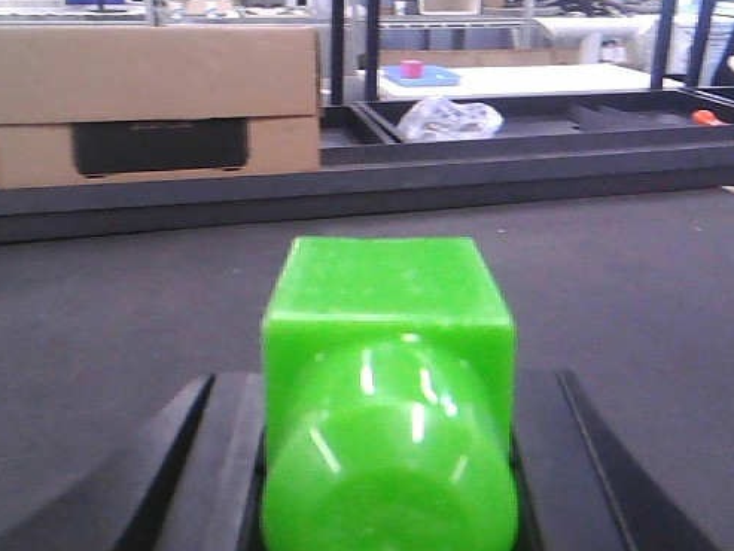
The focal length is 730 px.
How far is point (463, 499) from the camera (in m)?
0.078
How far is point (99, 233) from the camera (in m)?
1.018
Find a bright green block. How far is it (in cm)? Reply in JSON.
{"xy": [390, 502], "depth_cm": 7.8}
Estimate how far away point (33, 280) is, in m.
0.897
